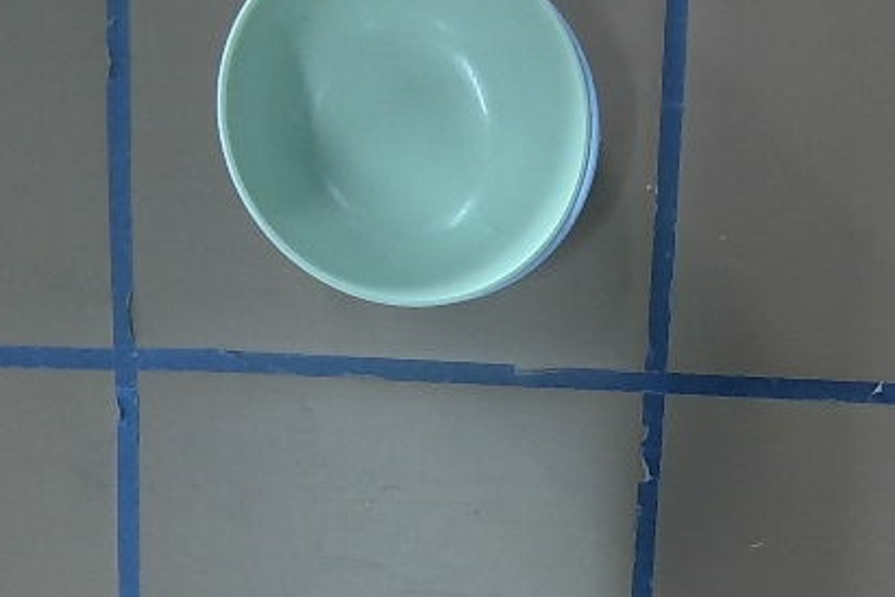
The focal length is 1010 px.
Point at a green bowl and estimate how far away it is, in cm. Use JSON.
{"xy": [410, 99], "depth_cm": 43.2}
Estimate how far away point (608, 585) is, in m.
0.47
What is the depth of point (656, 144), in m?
0.45
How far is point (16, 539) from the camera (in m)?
0.47
